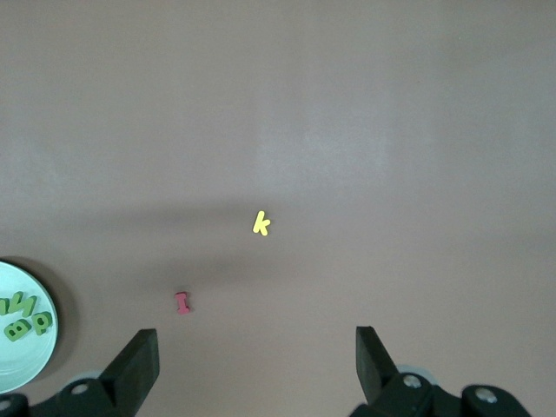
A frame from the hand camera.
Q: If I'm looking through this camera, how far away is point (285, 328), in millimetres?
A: 519
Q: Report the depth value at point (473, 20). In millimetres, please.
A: 487
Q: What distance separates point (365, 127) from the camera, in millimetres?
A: 496
